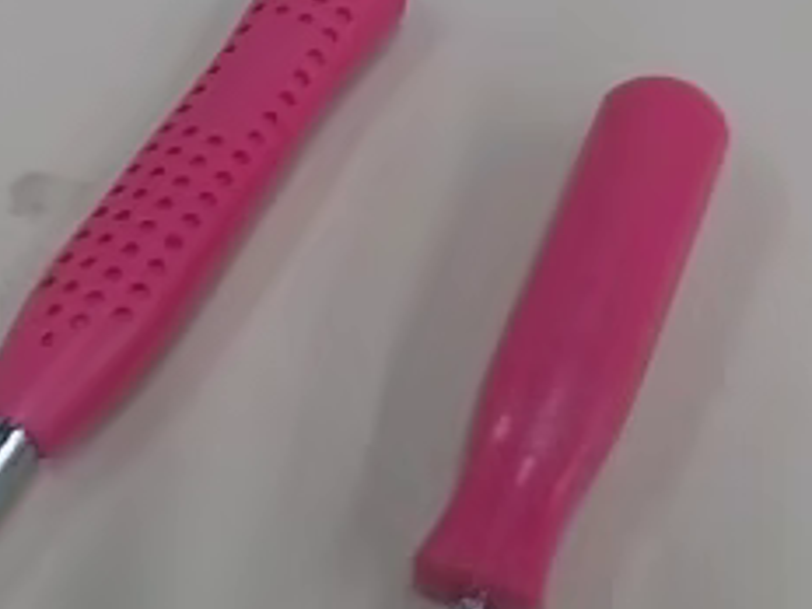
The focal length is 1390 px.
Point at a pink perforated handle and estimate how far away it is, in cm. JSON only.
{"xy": [582, 327], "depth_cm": 18.4}
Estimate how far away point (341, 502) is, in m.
0.189
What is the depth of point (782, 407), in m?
0.190
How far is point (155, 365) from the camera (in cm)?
20.2
